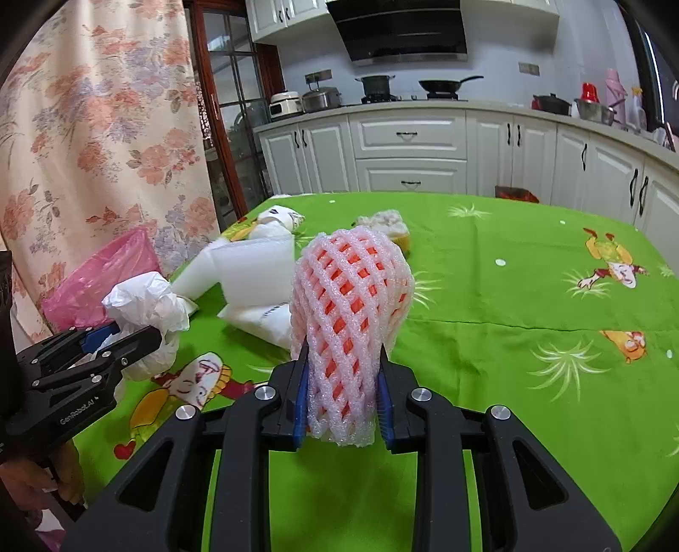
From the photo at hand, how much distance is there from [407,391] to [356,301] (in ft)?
0.126

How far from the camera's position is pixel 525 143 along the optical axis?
1.093m

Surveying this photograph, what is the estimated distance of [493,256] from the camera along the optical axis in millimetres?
254

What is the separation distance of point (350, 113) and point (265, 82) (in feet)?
3.658

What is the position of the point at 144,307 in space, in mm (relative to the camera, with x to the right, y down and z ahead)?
(-140, 19, 148)

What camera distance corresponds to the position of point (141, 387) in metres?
0.188

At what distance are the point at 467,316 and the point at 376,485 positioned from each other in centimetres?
14.6

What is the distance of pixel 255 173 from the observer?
6.836 ft

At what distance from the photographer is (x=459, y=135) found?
1.265 meters

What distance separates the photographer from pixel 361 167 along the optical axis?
166.2 centimetres

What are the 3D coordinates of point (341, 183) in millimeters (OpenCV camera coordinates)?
(3, -698, 1792)

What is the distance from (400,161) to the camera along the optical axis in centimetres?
152.8

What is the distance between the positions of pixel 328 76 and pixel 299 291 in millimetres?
2404

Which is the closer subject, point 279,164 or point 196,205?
point 196,205

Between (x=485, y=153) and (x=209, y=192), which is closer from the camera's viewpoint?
(x=209, y=192)

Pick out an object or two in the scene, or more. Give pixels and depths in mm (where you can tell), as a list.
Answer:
- paper cup [277, 216]: 321 mm
- food scrap [384, 223]: 293 mm
- pink foam fruit net [352, 306]

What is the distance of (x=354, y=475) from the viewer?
0.120 meters

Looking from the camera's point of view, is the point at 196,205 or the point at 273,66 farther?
the point at 273,66
